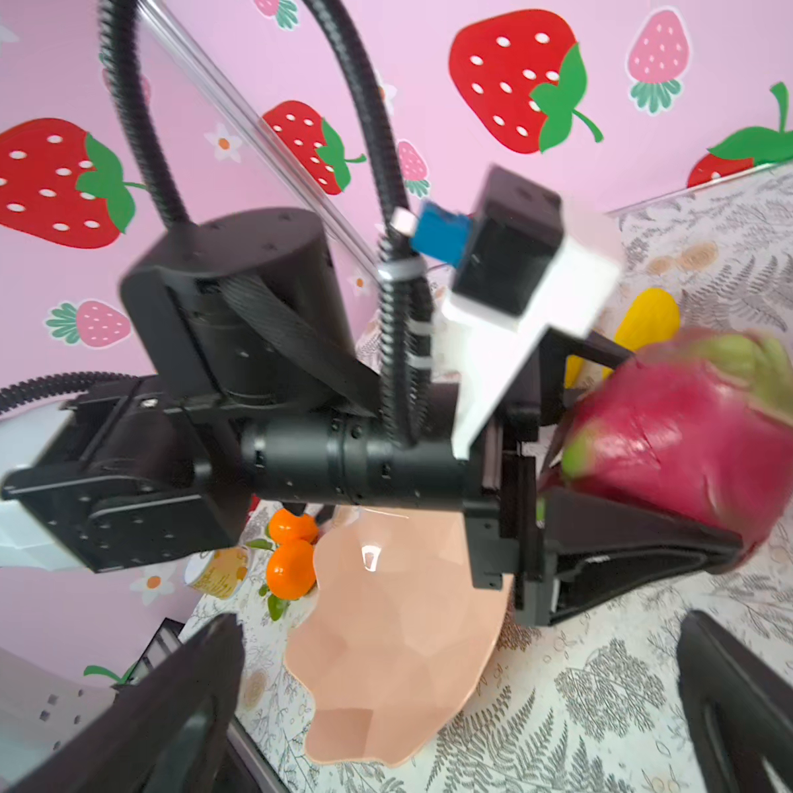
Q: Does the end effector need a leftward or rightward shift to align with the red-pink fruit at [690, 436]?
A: right
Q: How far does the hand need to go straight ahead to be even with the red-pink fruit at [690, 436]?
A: 81 mm
